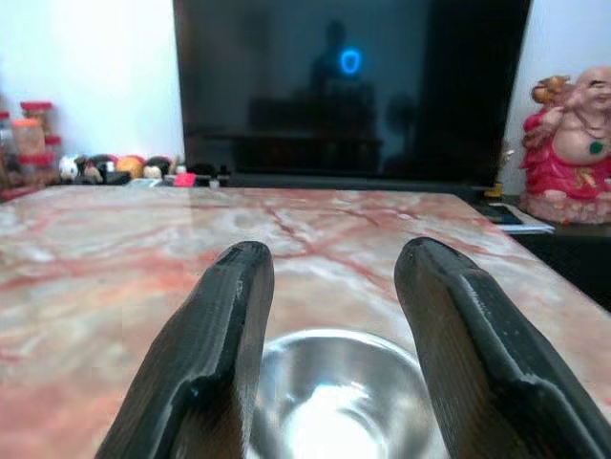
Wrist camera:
**How far does the steel bowl seen at (340, 396) sit from the spot at (367, 342)?
A. 1.6 inches
B. 1.0 inches**
A

**I wonder if the spot at (413, 215) is further away from the camera than the steel bowl seen at (340, 396).
A. No
B. Yes**
B

**How far does the spot at (112, 366) lie from the point of view of this shot?
A. 77.3 inches
B. 11.7 inches
C. 41.2 inches
D. 22.0 inches**
B

